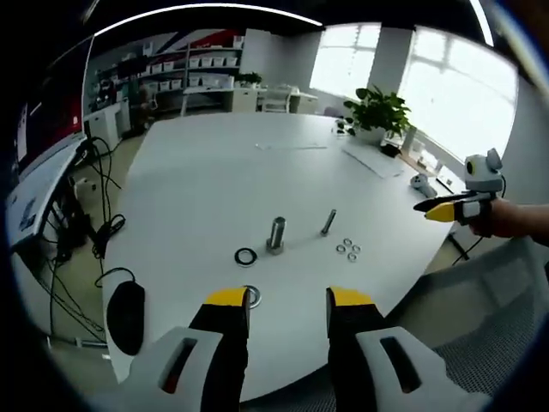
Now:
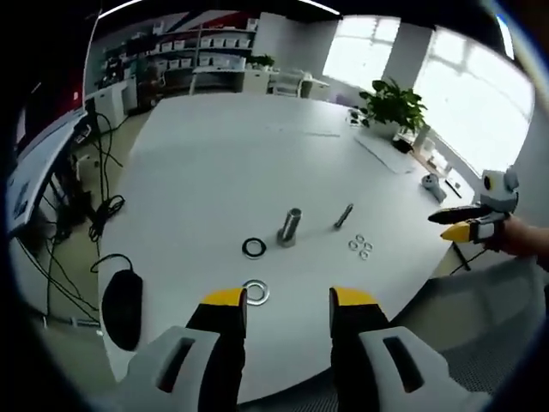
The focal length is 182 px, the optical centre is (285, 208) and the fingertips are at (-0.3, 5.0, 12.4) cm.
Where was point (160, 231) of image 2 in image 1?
[160, 245]
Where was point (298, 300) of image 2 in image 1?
[291, 303]
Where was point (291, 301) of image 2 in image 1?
[283, 304]
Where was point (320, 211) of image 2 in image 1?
[306, 219]
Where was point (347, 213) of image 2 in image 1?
[332, 218]
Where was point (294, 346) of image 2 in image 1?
[291, 347]
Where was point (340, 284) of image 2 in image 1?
[336, 285]
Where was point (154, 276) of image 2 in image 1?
[156, 287]
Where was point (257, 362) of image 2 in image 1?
[258, 363]
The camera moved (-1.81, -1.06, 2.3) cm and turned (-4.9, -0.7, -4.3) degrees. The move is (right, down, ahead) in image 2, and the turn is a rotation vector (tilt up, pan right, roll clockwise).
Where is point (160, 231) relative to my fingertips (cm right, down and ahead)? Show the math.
In image 1: (160, 245)
Lens distortion: too large to triangulate
Depth: about 24.5 cm
Right of the camera: about -20.4 cm
Down from the camera: about 3.8 cm
From the fingertips = (right, down, depth) - fingertips = (-20.4, 3.8, 24.5) - (-0.3, 5.0, 12.4) = (-20.1, -1.2, 12.1) cm
Between the fingers? no
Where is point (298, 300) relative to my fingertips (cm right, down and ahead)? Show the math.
In image 1: (291, 303)
Lens distortion: small
With the camera's turn undone = (291, 303) rotated by (4.9, 0.7, 4.3) degrees = (287, 284)
Disparity in y = 284 - 300 = -16 px
Pixels from centre = 284 - 208 = 76 px
Depth = (focal length * move down - pixels from centre * move ahead) / disparity = (182 * (-1.06) - 76 * 2.3) / (-16) = (-192.92 - 174.8) / (-16) = -367.72 / (-16) = 23.0 cm
Right of the camera: about 1.9 cm
Down from the camera: about 12.9 cm
From the fingertips = (right, down, depth) - fingertips = (1.9, 12.9, 23.0) - (-0.3, 5.0, 12.4) = (2.2, 7.9, 10.6) cm
Between the fingers? no
